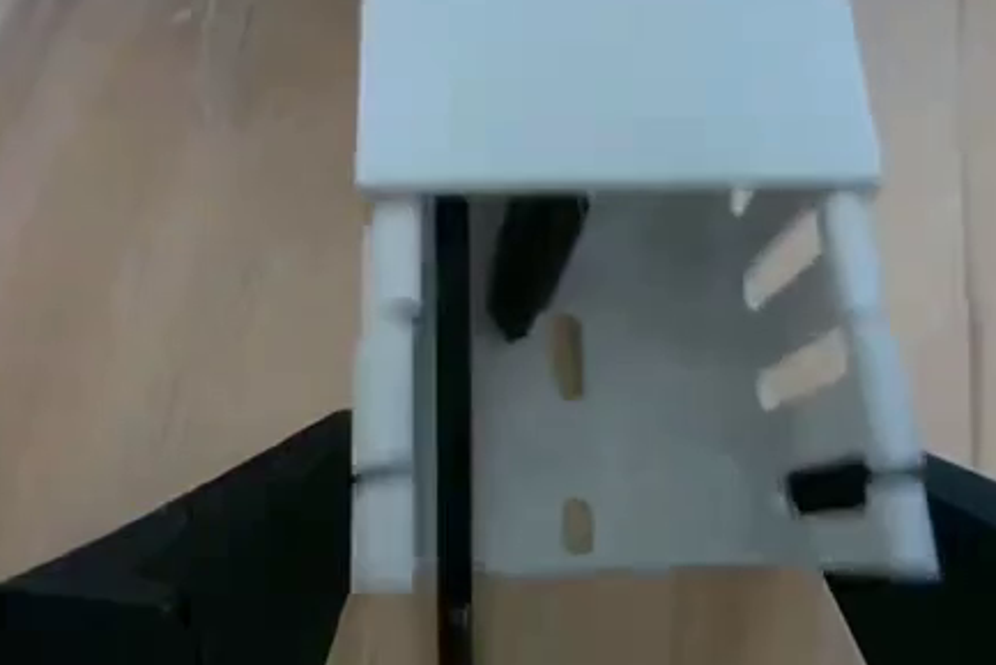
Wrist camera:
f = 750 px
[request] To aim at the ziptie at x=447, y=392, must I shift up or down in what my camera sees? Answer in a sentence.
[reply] To point straight at the ziptie at x=447, y=392, the robot's hand shifts in its camera picture up.
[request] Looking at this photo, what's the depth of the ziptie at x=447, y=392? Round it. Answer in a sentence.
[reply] The ziptie at x=447, y=392 has a depth from the camera of 4 inches.
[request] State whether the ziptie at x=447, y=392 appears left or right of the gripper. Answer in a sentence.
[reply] Compared with the jaws, the ziptie at x=447, y=392 is off to the left.
